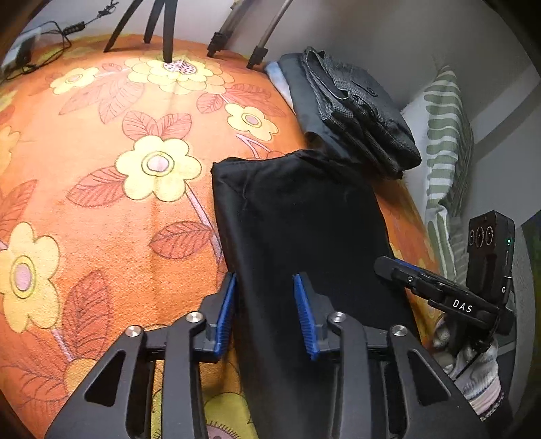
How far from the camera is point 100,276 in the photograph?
84mm

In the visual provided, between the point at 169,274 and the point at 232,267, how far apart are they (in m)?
0.037

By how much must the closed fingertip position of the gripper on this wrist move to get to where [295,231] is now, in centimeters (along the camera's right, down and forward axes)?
(2.1, -3.0, 1.3)

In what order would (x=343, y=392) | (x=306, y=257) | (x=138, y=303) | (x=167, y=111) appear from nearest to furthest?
(x=343, y=392)
(x=138, y=303)
(x=306, y=257)
(x=167, y=111)

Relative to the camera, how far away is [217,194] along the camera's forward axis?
13.1cm

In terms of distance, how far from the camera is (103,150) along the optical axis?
0.112m

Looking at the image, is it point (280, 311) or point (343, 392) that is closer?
point (343, 392)

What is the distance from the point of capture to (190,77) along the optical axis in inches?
8.33

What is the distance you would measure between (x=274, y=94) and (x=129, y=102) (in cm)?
23.8

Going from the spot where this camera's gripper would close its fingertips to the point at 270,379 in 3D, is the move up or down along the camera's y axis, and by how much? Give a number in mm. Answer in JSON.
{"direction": "down", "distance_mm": 48}

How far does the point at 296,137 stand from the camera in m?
0.248

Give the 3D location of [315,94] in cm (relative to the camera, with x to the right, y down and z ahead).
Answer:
(6.9, -18.2, 24.3)

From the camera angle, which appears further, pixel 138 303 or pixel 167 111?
pixel 167 111

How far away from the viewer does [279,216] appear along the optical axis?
0.464 feet

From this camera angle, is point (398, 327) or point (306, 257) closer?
point (398, 327)

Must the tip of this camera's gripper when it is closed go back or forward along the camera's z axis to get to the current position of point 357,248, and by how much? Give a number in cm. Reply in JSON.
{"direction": "forward", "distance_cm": 3.5}

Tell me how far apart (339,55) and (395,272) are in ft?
1.748

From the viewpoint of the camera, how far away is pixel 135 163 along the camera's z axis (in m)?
0.124

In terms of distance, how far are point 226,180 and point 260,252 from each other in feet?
0.169

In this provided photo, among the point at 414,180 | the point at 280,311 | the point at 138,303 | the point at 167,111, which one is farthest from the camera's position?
the point at 414,180

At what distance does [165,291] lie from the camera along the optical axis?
0.103m

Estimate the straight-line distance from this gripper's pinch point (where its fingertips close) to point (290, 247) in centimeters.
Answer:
2.7

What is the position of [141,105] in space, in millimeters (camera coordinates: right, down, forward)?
(-119, -114, 149)

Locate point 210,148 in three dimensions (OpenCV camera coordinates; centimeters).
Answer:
(-4.7, -6.6, 16.7)

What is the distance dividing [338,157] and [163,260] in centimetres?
21.5

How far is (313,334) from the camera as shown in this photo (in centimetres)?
7.0

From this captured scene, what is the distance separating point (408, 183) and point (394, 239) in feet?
1.190
